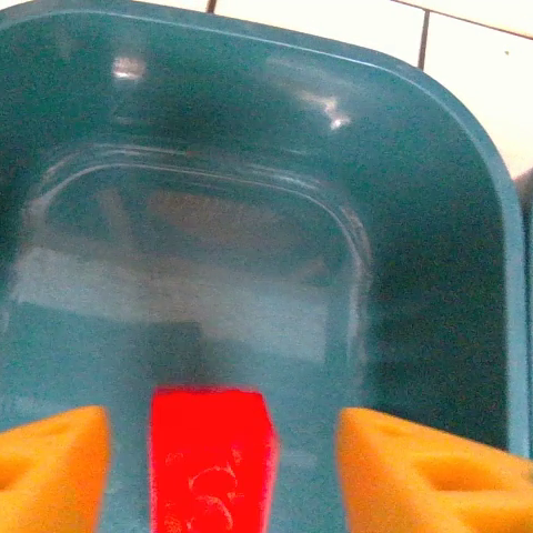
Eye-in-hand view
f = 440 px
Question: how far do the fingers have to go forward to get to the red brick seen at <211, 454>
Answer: 0.5 inches

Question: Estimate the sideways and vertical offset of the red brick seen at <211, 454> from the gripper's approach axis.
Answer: 0.1 inches left, then 0.9 inches down

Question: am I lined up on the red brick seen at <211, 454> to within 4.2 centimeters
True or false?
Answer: true

